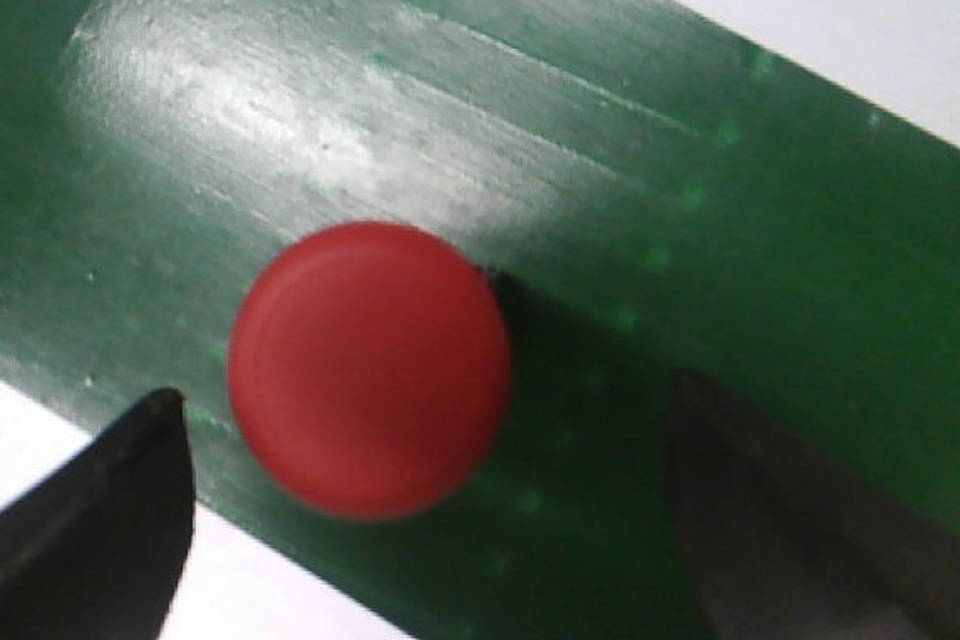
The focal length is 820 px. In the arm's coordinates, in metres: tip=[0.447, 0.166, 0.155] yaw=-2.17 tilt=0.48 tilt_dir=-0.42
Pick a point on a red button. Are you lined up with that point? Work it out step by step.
Red button: at (369, 364)
Going straight down, the gripper lands at: (439, 445)
Gap right in the image ≈ -0.008 m
Gap up in the image ≈ 0.012 m
Image right, in the arm's axes = (cos(yaw), sin(yaw)) = (cos(-2.17), sin(-2.17)) = (-0.564, -0.826)
Image up, in the arm's axes = (-sin(yaw), cos(yaw)) = (0.826, -0.564)
Move = gap right × image right + gap up × image up = -0.008 × (-0.564, -0.826) + 0.012 × (0.826, -0.564) = (0.014, 0.000) m
Target = tip + move = (0.447, 0.166) + (0.014, 0.000) = (0.461, 0.166) m
Distance to move = √(0.014² + 0.000²) = 0.014 m
Lined up (within 0.02 m)? 0.014 < 0.02, so yes
